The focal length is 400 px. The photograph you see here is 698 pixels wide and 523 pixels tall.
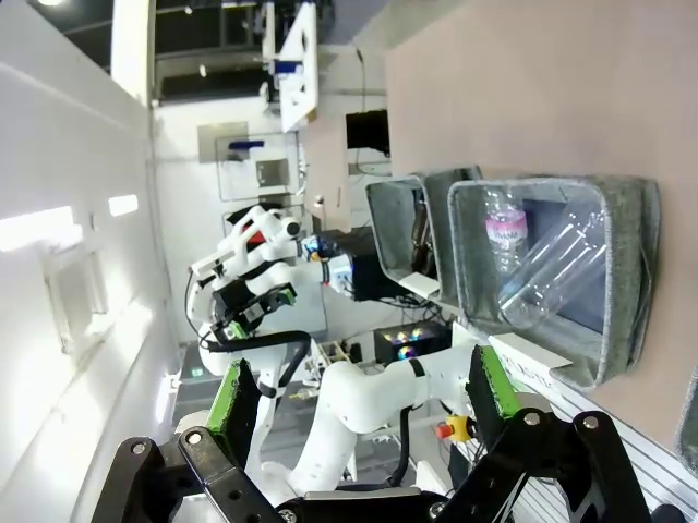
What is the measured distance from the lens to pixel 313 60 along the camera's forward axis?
1678 millimetres

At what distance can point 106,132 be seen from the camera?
3.260 m

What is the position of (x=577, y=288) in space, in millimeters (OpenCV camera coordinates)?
(284, 25, 450)

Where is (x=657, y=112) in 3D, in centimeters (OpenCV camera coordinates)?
(30.9, -15.9, 29.6)

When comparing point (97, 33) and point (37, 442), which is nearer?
point (37, 442)

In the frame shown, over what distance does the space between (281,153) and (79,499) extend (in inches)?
190.35

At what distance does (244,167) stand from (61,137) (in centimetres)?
309.2

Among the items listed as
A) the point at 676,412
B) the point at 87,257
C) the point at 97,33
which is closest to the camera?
the point at 676,412

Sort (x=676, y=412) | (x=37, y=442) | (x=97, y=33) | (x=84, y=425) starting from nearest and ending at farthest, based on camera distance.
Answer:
(x=676, y=412) < (x=37, y=442) < (x=84, y=425) < (x=97, y=33)

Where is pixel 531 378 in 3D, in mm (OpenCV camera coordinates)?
(235, 146, 476)

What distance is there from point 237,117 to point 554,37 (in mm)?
5414

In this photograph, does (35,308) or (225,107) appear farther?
(225,107)

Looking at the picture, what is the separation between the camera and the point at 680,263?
0.304 meters

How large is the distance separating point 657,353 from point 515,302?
241 mm

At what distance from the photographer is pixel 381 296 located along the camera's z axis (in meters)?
1.929

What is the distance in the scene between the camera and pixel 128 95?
152.55 inches

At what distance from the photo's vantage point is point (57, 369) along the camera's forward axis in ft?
6.541

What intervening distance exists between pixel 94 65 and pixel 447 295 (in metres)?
3.933

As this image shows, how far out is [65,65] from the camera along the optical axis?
225.6cm

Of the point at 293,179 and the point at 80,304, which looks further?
the point at 293,179

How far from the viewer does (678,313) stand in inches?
12.14

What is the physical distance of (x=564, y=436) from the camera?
3.45 inches

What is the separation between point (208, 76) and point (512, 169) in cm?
549.9
